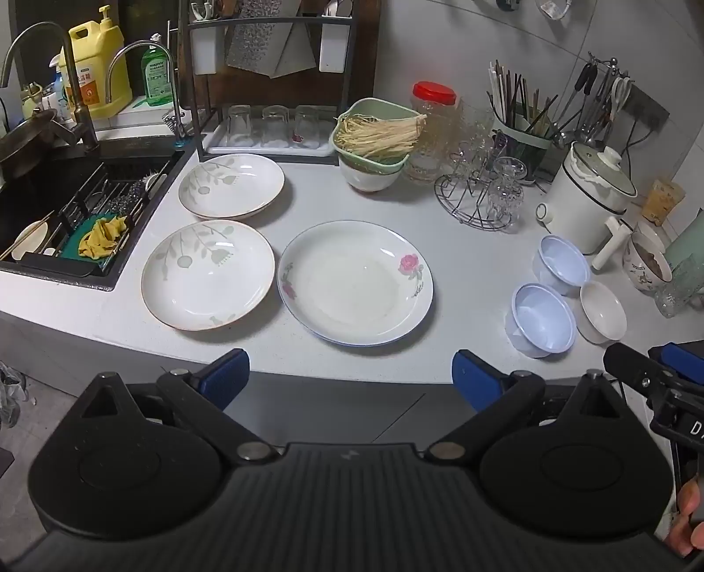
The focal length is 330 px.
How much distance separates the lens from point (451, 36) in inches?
21.09

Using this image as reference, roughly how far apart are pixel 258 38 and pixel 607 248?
28.73 inches

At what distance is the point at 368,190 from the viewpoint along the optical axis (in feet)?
1.83

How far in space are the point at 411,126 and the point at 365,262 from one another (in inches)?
8.78

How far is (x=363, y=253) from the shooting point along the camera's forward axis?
47.9cm

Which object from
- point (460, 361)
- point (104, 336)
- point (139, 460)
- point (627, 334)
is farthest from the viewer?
point (627, 334)

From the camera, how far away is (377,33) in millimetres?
513

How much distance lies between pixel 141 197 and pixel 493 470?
0.68 meters

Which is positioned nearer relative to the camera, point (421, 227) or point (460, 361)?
point (460, 361)

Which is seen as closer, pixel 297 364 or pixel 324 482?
pixel 324 482

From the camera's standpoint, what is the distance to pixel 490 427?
68mm

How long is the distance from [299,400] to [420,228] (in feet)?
1.09

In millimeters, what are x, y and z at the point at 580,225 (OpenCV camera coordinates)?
(446, -102, 531)

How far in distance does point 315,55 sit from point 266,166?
0.732 feet

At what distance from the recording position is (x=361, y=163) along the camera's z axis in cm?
50.4

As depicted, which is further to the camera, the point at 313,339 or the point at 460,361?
the point at 313,339

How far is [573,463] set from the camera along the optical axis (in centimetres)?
4.8

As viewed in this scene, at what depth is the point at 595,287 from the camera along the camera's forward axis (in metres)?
0.47

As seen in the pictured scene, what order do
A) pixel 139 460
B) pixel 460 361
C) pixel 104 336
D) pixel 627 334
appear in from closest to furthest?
1. pixel 139 460
2. pixel 460 361
3. pixel 104 336
4. pixel 627 334

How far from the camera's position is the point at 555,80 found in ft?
1.88

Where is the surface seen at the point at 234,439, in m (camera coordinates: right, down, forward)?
(-0.026, 0.035, 0.063)

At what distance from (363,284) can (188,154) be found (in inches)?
18.96

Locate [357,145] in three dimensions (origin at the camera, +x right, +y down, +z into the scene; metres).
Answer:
(0.009, -0.217, 0.517)
